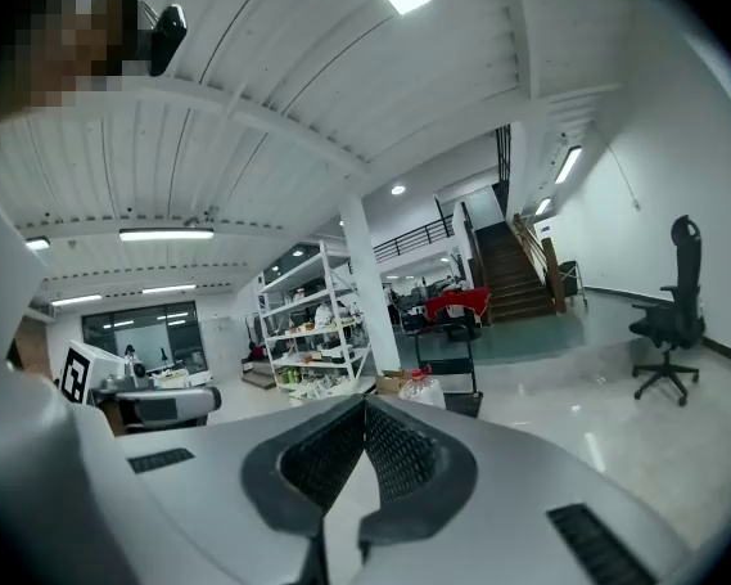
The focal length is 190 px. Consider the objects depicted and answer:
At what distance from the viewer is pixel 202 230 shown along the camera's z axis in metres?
1.977

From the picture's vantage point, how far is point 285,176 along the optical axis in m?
2.085

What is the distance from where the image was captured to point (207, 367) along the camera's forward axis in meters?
4.483

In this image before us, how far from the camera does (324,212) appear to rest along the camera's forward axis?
2.796 meters

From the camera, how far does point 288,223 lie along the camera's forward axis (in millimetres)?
3185

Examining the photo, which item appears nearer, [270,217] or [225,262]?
[270,217]

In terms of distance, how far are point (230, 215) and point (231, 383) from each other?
427.7 centimetres

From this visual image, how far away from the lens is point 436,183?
686.6 centimetres

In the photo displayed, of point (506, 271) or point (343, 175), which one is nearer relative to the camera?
point (343, 175)

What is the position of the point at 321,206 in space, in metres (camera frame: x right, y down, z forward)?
(-0.651, -1.289, 2.744)

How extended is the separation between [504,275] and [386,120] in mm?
4162

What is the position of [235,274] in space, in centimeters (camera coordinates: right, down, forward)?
(-329.0, -48.1, 440.8)

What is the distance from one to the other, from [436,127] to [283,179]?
186.0cm

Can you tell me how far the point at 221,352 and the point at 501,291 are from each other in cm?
747.3

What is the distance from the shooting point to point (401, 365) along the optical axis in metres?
2.506

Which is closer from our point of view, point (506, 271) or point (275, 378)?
point (275, 378)

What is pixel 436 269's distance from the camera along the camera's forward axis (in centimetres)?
921.4

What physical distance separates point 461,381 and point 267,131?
10.386 feet

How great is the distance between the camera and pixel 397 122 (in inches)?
64.50

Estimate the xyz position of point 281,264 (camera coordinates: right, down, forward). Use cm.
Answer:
(-306.0, -105.3, 679.2)

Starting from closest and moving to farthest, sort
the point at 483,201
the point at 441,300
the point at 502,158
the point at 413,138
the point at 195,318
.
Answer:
1. the point at 413,138
2. the point at 441,300
3. the point at 502,158
4. the point at 195,318
5. the point at 483,201

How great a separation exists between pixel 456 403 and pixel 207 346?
614.0 cm

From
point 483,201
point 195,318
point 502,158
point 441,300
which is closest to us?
point 441,300
